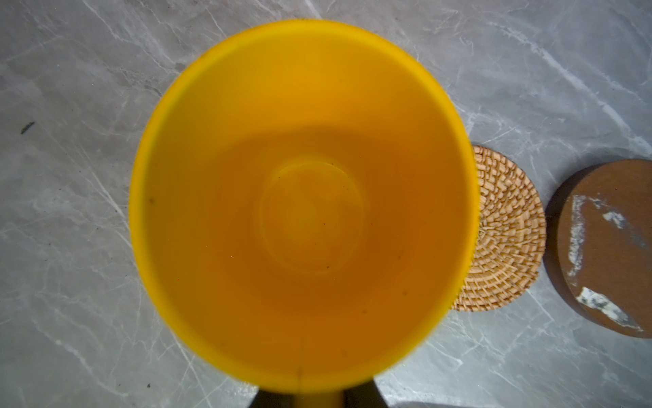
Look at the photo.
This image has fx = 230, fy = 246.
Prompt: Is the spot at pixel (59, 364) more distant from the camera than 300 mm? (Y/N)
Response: N

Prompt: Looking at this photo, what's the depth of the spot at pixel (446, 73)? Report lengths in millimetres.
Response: 170 mm from the camera.

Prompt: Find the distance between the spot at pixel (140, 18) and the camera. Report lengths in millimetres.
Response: Its depth is about 175 mm.

